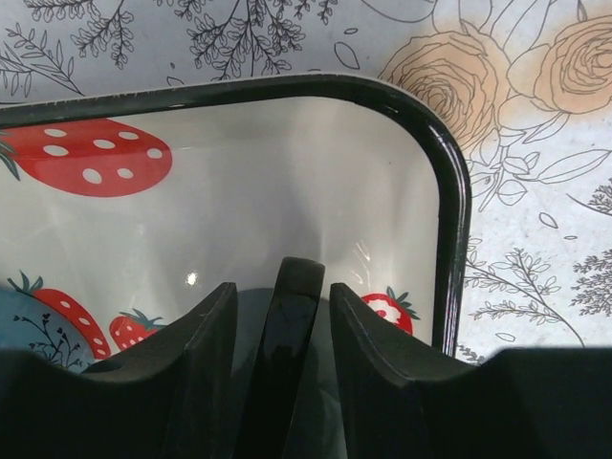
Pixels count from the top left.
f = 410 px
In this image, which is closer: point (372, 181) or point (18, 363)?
point (18, 363)
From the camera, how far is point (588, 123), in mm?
125 millimetres
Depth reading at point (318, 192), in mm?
144 millimetres
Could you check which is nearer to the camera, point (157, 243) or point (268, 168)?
point (268, 168)
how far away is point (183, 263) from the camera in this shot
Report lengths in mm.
175 millimetres
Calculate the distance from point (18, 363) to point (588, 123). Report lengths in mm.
148 millimetres
